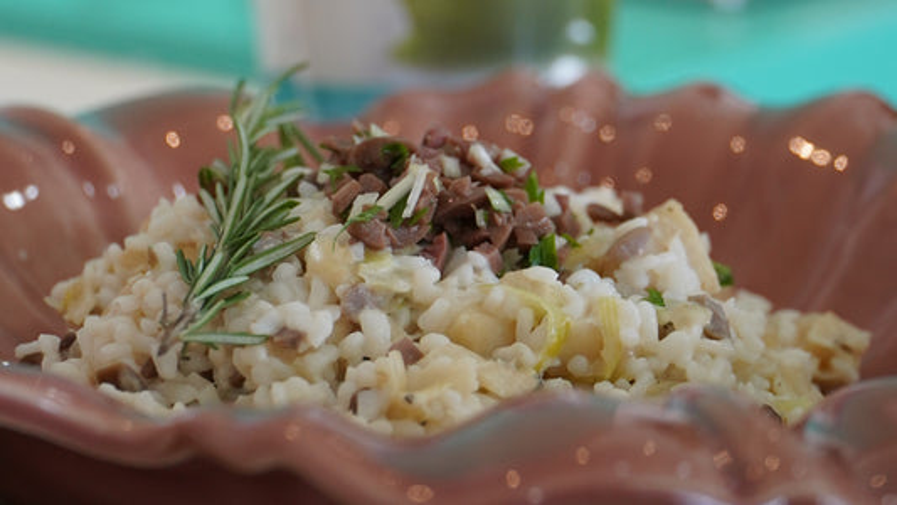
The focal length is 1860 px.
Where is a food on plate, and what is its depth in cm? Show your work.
Location: (421, 290)
Edges: (64, 283), (865, 337)
Size in pixels = sqrt((865 - 64)**2 + (337 - 283)**2) = 803 px
True size ~ 17.5 cm
Distance = focal length * true size / size in pixels = 1860 * 17.5 / 803 = 40.5 cm
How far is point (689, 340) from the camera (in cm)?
40.2
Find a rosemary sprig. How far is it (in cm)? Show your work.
Location: (244, 214)
Edges: (201, 342), (298, 66)
Size in pixels = sqrt((298 - 201)**2 + (342 - 66)**2) = 293 px
True size ~ 6.8 cm
Distance = focal length * true size / size in pixels = 1860 * 6.8 / 293 = 43.2 cm
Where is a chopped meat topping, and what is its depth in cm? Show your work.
Location: (450, 199)
Edges: (325, 169), (631, 216)
Size in pixels = sqrt((631 - 325)**2 + (216 - 169)**2) = 310 px
True size ~ 7.0 cm
Distance = focal length * true size / size in pixels = 1860 * 7.0 / 310 = 42.0 cm
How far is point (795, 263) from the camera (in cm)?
49.6
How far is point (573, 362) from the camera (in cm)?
39.6
